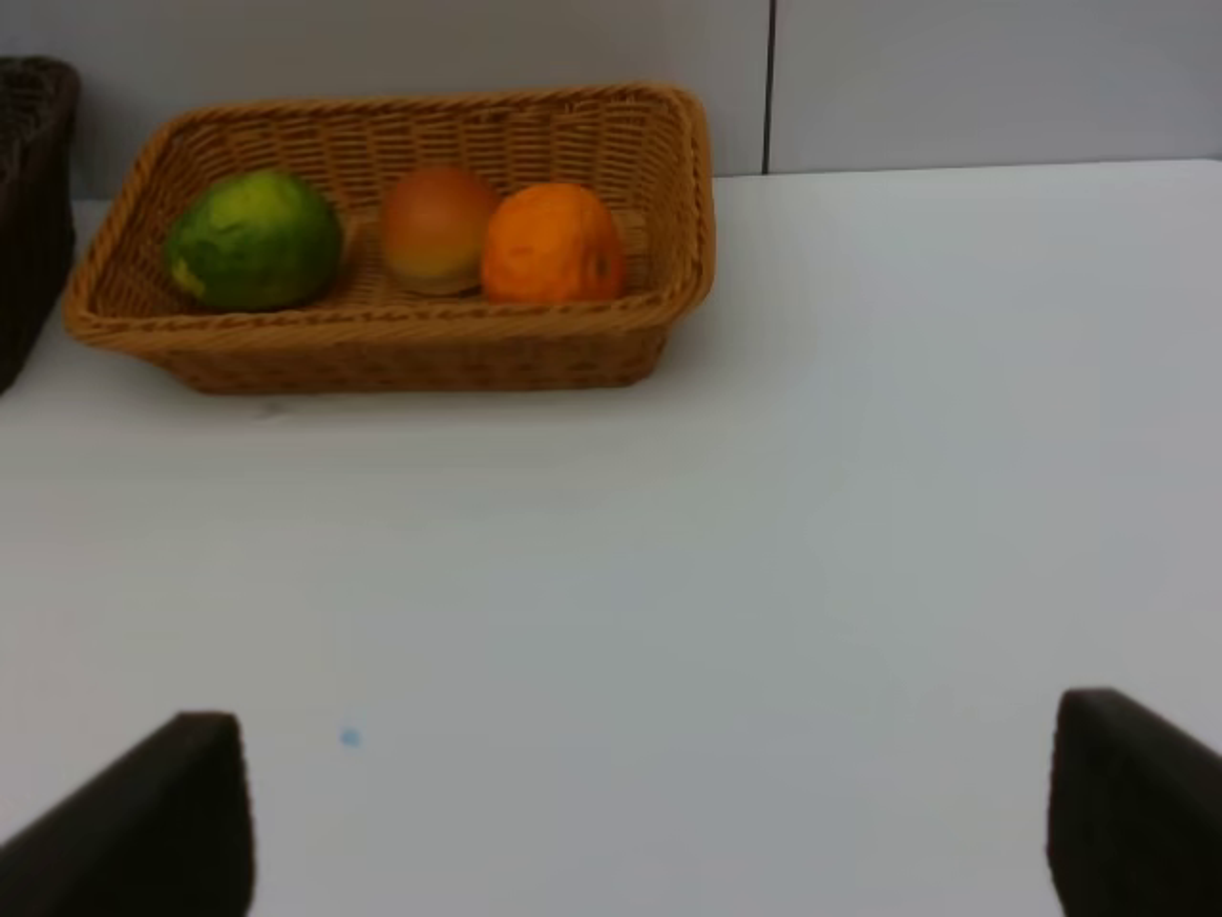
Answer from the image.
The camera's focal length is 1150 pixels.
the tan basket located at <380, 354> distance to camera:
54.2 centimeters
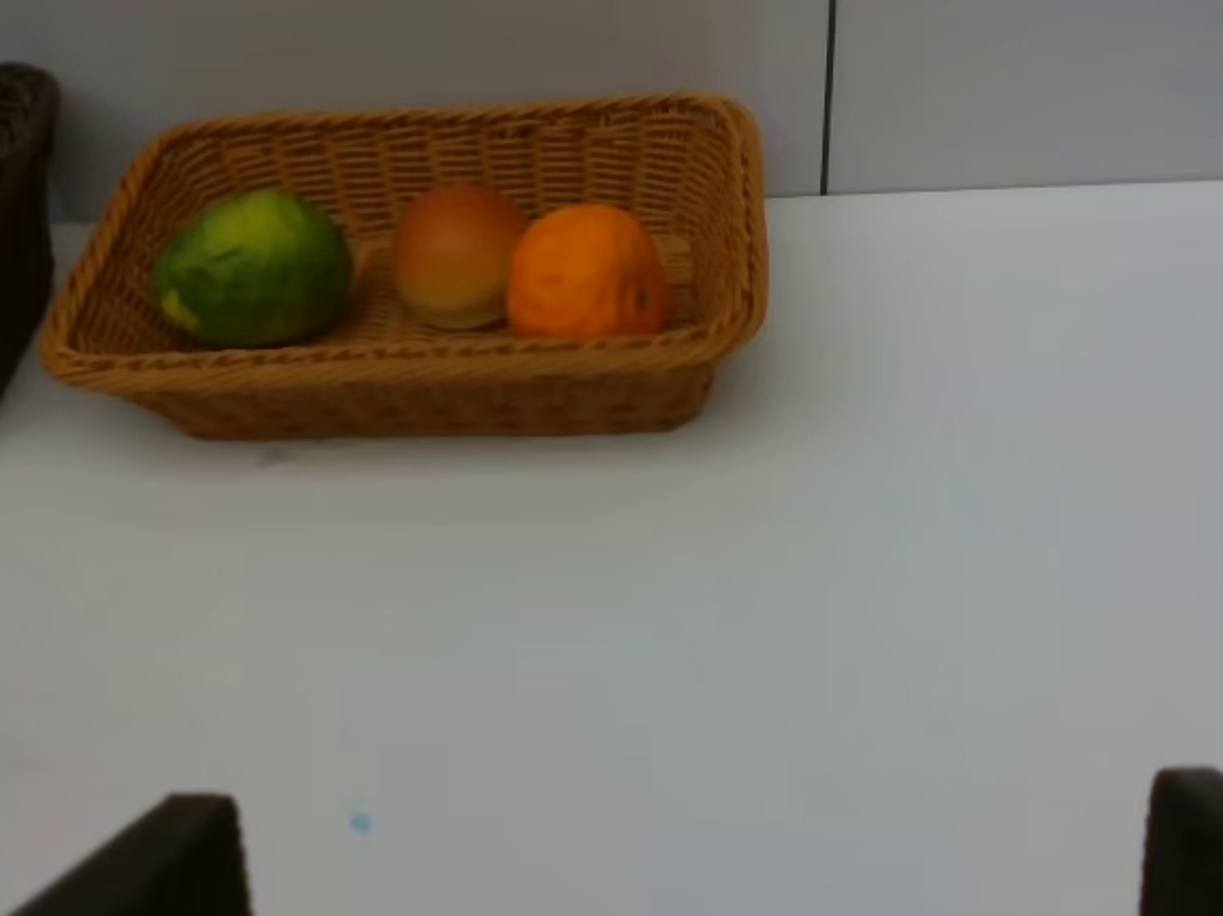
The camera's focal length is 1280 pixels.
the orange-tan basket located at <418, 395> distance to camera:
54.2 centimeters
